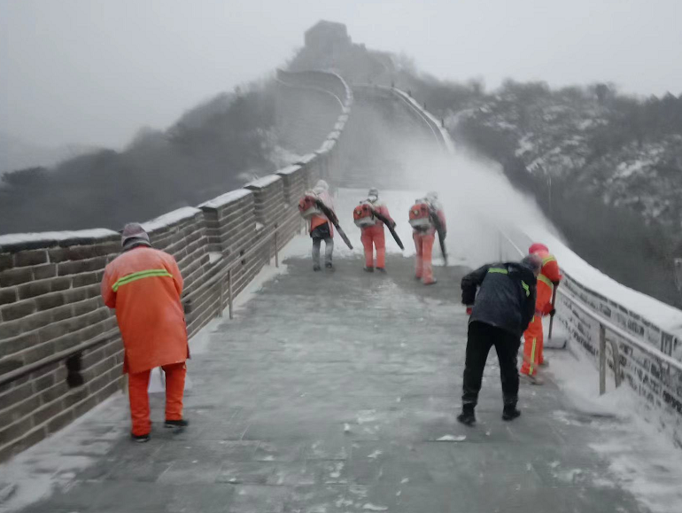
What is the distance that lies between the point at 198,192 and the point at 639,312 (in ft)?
215

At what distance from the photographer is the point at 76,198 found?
73.0 m

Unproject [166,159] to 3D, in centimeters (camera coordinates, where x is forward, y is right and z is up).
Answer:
(7925, -2055, 1140)

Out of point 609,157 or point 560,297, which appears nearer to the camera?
point 560,297

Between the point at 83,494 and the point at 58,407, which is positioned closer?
the point at 83,494

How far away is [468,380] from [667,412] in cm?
137

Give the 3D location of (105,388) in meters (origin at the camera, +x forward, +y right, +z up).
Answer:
(5.55, -1.94, -1.09)

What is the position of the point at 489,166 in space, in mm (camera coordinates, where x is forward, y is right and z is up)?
(24422, 5397, 3287)

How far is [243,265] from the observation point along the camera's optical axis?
10320mm

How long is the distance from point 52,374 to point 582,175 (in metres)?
59.6

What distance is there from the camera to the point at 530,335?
6.31 meters

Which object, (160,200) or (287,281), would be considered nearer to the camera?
(287,281)

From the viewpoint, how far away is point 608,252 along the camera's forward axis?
148 feet

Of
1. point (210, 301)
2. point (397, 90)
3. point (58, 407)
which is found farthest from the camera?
point (397, 90)

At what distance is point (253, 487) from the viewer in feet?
12.9

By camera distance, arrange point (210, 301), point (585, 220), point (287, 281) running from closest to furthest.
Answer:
point (210, 301)
point (287, 281)
point (585, 220)

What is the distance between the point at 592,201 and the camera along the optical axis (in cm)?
5356

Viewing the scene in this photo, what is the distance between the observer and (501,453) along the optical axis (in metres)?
4.43

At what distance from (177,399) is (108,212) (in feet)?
224

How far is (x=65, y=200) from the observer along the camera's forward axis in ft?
233

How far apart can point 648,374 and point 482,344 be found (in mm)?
1271

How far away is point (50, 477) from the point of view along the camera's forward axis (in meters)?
4.06

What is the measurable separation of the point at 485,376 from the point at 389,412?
1.45 m
